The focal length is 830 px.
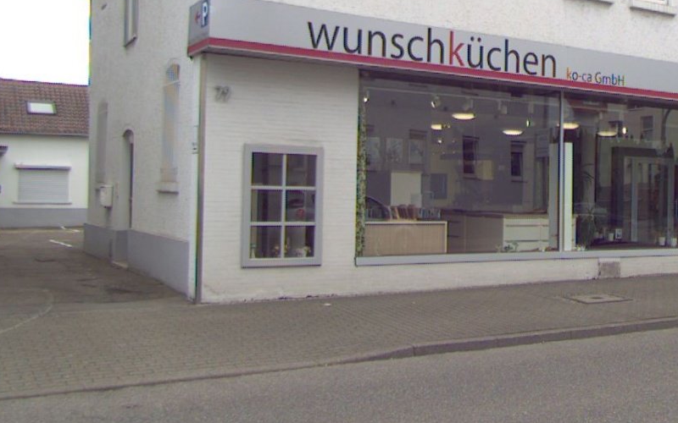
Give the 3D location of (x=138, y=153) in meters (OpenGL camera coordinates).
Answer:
(-3.10, 0.88, -13.68)

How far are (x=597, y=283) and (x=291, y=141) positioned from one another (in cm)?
483

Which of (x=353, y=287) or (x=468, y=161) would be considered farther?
(x=468, y=161)

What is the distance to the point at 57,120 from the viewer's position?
122 feet

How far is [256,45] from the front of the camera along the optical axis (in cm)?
1017

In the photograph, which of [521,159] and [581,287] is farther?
[521,159]

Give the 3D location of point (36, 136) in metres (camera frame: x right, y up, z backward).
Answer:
(-12.40, 3.02, -36.82)

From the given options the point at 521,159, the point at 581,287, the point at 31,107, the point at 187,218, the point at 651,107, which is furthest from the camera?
the point at 31,107

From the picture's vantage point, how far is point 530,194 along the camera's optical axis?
18507 millimetres

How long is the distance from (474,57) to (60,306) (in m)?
6.06

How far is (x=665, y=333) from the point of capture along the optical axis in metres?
8.81

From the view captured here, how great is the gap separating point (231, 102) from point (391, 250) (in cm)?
290

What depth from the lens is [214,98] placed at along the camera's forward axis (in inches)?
415

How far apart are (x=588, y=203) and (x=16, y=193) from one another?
87.8ft

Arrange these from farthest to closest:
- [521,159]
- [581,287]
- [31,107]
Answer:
1. [31,107]
2. [521,159]
3. [581,287]

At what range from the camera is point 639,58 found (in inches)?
503

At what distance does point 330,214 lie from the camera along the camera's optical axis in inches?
442

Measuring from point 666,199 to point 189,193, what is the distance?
38.7 ft

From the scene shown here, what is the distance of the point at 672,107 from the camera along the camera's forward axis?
619 inches

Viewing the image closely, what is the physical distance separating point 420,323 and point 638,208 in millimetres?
14170

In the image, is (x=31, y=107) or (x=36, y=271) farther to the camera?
(x=31, y=107)

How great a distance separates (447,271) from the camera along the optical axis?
1202 centimetres

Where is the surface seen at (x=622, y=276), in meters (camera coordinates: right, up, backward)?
(4.42, -0.98, -12.58)
